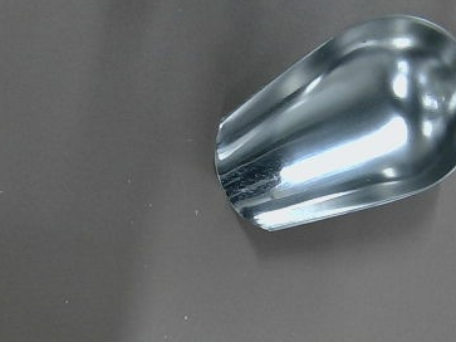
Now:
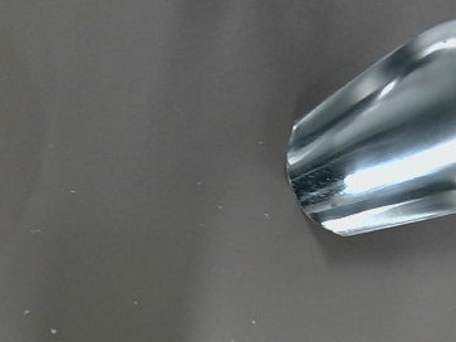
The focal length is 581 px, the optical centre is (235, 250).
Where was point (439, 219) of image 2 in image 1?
[360, 212]
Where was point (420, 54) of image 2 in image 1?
[342, 52]
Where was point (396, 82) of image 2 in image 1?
[321, 78]
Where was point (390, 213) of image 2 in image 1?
[315, 207]
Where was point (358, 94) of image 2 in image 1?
[285, 91]
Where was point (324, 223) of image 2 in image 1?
[253, 218]
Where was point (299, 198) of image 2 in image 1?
[228, 194]
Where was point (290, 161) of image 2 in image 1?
[220, 157]
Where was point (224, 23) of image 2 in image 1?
[151, 22]
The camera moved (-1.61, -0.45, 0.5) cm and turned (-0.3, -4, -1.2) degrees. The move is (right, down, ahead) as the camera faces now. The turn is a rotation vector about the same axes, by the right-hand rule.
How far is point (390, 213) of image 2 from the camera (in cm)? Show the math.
Match in image 1: (315, 207)
Lens distortion: small
With the camera's turn undone = (315, 207) rotated by (0.3, 4, 1.2) degrees = (358, 206)
Parallax in x = 358 - 390 = -32 px
Pixels from centre = 358 - 235 = 123 px
Depth = (focal length · move right - pixels from centre · move ahead) / parallax = (581 · (-1.61) - 123 · 0.5) / (-32) = (-935.41 - 61.5) / (-32) = -996.91 / (-32) = 31.2 cm
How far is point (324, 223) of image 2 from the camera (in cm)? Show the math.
Match in image 1: (253, 218)
Lens distortion: small
With the camera's turn undone = (253, 218) rotated by (0.3, 4, 1.2) degrees = (294, 216)
Parallax in x = 294 - 324 = -30 px
Pixels from centre = 294 - 235 = 59 px
Depth = (focal length · move right - pixels from centre · move ahead) / parallax = (581 · (-1.61) - 59 · 0.5) / (-30) = (-935.41 - 29.5) / (-30) = -964.91 / (-30) = 32.2 cm
